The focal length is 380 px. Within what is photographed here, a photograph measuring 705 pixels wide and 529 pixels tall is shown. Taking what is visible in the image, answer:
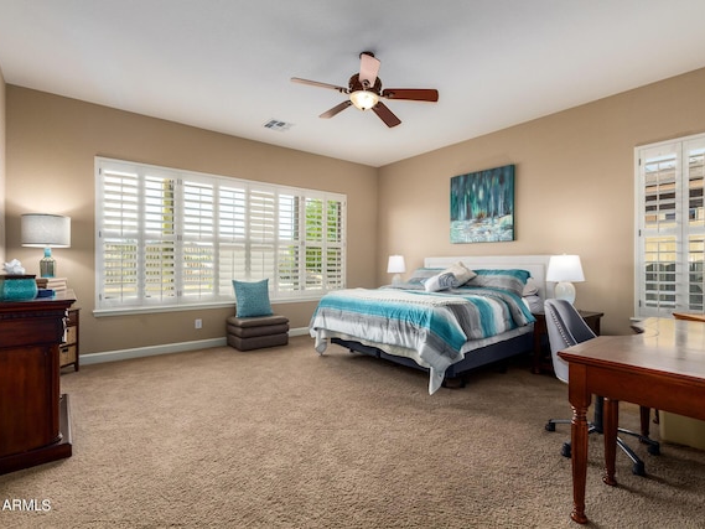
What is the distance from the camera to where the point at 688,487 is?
191 cm

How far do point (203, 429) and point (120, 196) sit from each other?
3256 mm

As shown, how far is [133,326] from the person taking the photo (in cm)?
468

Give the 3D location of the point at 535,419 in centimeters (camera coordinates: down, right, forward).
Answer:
(114, 136, 278)

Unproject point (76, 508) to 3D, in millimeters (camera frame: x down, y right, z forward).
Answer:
(1145, -1294, 1812)

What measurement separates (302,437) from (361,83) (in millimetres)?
2801

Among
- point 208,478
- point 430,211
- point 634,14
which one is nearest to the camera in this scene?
point 208,478

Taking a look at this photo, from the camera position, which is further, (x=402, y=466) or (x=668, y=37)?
(x=668, y=37)

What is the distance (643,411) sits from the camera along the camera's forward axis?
2.49 metres

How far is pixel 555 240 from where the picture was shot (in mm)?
4634

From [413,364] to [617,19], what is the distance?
3.27 m

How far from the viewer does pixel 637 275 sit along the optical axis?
3.91m

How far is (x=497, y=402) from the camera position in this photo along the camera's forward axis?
3140 mm

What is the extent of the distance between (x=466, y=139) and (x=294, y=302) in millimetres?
3618

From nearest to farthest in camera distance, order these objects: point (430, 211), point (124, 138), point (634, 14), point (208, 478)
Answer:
point (208, 478) → point (634, 14) → point (124, 138) → point (430, 211)

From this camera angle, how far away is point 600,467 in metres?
2.12

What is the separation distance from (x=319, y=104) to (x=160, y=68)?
5.33ft

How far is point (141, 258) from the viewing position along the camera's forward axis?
4.74 meters

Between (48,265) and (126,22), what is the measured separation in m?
2.48

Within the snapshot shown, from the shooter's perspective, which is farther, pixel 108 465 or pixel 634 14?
pixel 634 14

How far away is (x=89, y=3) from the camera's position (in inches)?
107

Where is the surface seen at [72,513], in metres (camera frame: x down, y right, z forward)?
(1.14, -1.29, 1.78)
